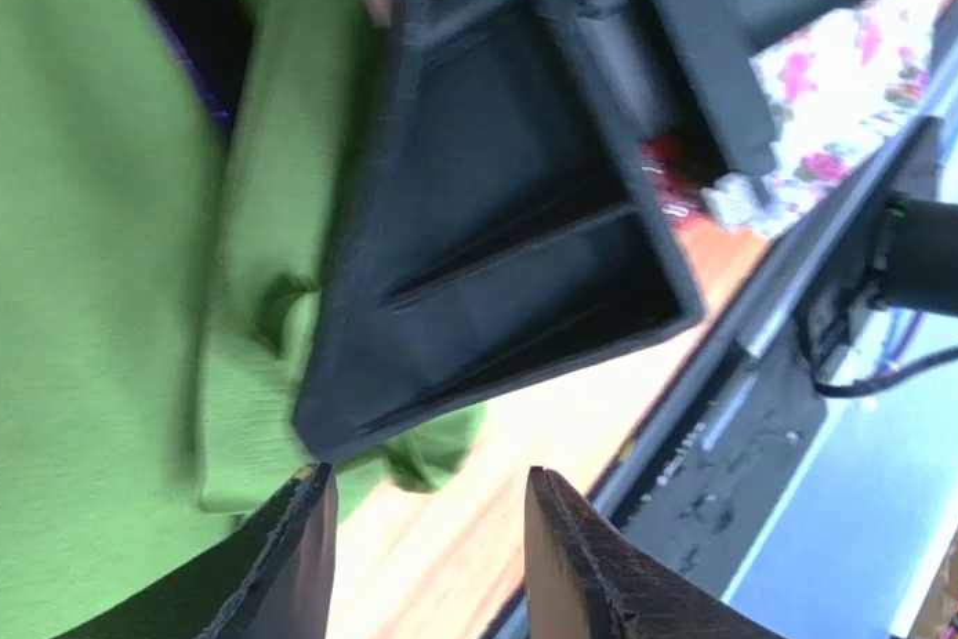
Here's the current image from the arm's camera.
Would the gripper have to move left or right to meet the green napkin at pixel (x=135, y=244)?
It's left for the green napkin at pixel (x=135, y=244).
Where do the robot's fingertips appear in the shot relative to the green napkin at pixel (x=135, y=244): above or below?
In the shot, the robot's fingertips are below the green napkin at pixel (x=135, y=244).
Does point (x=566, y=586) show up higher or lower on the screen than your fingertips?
In the camera image, point (x=566, y=586) appears lower than the fingertips.
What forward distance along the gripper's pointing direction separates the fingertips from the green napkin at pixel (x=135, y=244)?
6.0 cm.
